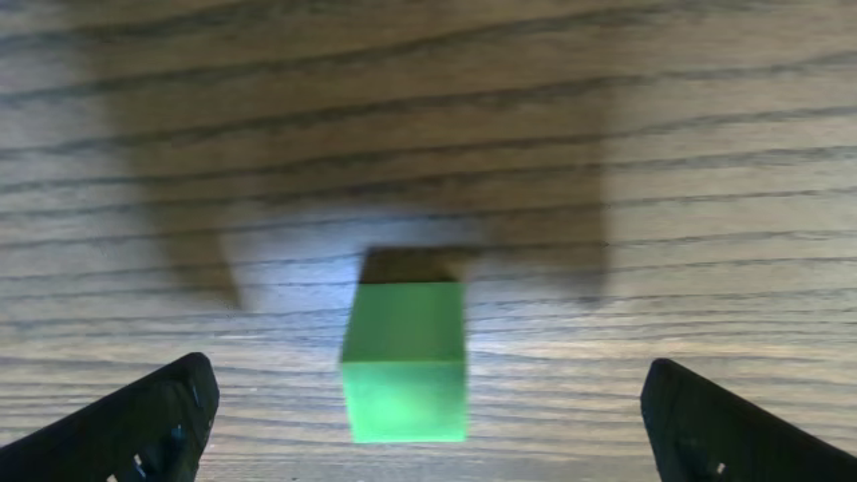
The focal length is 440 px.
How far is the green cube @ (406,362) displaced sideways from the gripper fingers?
0.4 centimeters to the left
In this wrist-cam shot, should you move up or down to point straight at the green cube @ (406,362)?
Up
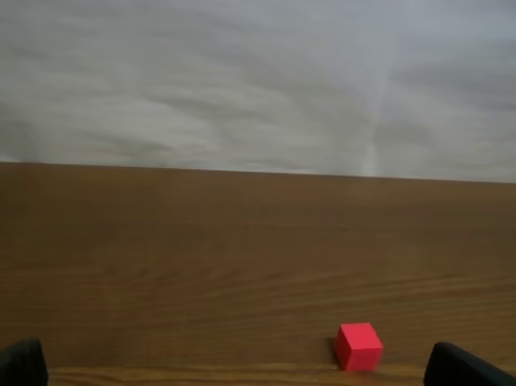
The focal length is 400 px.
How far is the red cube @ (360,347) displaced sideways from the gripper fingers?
8.8 centimeters to the right
